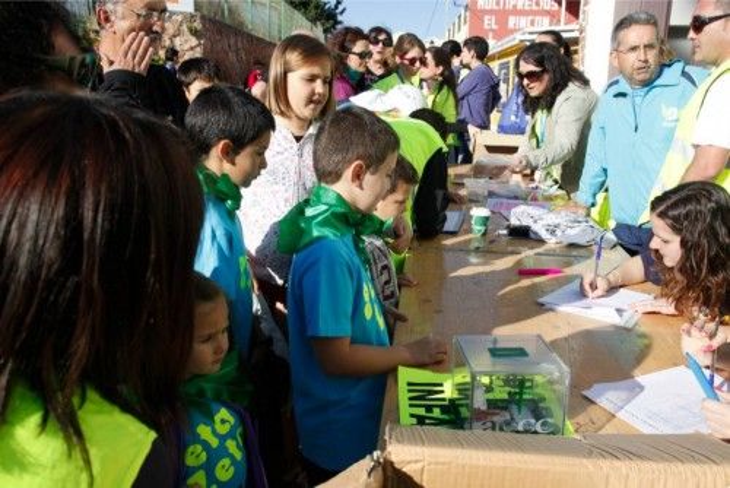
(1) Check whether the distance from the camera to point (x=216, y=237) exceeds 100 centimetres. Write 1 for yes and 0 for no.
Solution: 1
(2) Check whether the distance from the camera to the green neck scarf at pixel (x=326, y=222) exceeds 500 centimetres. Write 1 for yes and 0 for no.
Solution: 0
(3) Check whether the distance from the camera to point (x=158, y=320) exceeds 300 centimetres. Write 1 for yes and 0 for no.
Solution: 0
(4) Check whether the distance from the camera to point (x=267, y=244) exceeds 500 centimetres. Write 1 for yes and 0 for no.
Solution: 0
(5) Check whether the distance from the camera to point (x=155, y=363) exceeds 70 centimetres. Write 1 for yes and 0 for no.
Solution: 1
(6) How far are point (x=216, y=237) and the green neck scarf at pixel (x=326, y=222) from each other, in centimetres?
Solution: Roughly 27.5 centimetres in a straight line.
